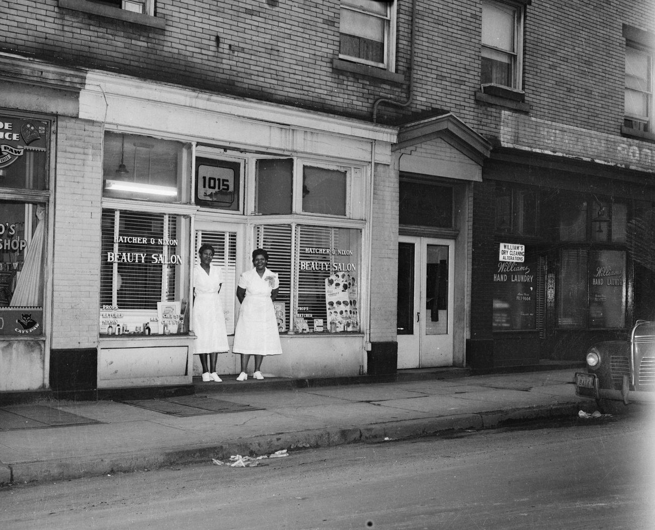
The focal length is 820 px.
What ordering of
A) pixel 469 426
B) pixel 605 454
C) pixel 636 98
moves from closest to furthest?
pixel 605 454 < pixel 469 426 < pixel 636 98

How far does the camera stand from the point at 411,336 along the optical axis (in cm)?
1420

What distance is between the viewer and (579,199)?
55.3ft

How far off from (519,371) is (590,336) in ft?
7.79

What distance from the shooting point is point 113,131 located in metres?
10.7

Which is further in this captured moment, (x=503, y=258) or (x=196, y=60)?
(x=503, y=258)

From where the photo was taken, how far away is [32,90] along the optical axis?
394 inches

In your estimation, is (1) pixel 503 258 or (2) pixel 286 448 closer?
(2) pixel 286 448

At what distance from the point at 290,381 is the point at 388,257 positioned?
2682 millimetres

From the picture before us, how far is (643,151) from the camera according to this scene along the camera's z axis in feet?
58.3

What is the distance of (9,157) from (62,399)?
3.06m

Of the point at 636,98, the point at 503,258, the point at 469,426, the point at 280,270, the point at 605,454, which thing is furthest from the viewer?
the point at 636,98

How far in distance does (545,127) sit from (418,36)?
3441 millimetres

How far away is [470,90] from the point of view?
48.5ft

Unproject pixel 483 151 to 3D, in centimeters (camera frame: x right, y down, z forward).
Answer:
(274, -200, 1438)

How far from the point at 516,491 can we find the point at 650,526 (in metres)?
1.18

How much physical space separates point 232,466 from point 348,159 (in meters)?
6.66

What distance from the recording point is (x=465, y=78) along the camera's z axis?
14711 mm

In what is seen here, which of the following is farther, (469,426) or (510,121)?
(510,121)

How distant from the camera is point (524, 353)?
1548cm

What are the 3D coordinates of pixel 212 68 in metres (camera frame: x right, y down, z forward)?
(-1.64, -2.80, 11.63)

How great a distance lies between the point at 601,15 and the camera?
16938 mm

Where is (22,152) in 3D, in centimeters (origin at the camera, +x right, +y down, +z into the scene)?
(-376, -139, 1012)
